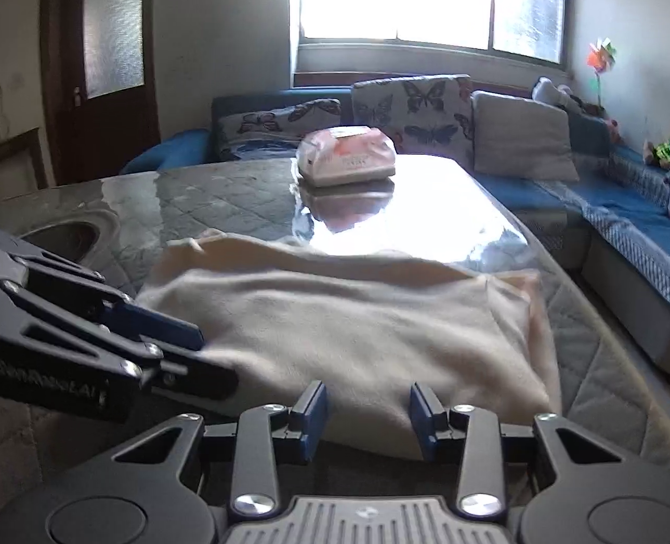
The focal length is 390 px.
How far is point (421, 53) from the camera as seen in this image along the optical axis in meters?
2.36

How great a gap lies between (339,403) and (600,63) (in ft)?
8.64

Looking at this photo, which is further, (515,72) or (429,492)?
(515,72)

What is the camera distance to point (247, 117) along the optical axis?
1781mm

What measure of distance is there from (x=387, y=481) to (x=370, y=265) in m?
0.15

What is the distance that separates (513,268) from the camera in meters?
0.31

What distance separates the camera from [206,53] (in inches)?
70.79

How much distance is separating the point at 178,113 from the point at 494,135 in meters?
1.72

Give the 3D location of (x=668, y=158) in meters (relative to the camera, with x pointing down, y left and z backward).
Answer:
(-0.644, -1.717, -1.390)

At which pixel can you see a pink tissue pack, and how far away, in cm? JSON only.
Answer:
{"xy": [346, 155], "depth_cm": 49.3}

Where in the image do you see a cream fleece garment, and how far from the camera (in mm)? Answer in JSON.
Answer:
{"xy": [346, 323], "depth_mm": 211}

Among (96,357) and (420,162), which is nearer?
(96,357)

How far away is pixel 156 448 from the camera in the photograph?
0.07 meters

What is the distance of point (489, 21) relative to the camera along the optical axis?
2.31 metres

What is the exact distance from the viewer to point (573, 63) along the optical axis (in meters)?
2.29

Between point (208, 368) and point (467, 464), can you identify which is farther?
point (208, 368)

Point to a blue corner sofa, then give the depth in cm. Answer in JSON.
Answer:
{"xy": [653, 230], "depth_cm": 119.1}

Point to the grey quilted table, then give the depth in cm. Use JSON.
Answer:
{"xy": [242, 199], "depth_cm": 46.9}

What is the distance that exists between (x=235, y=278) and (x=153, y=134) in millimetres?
2208

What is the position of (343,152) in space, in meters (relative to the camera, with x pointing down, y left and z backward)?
(-0.157, -0.009, -0.492)

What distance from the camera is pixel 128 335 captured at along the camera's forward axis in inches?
6.91
